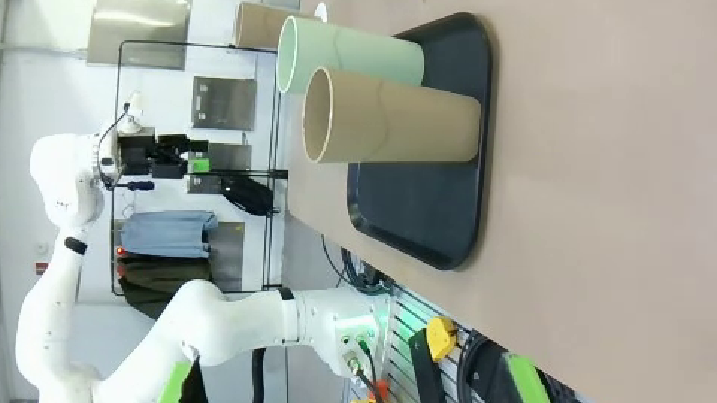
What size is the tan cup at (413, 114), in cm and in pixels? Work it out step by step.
True size: about 16.7 cm
Edges: (303, 114), (480, 114)
Size in the image = 480 - 303 = 177 px
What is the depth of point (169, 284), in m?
3.82
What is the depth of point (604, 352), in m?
0.35
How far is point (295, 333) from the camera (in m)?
1.02
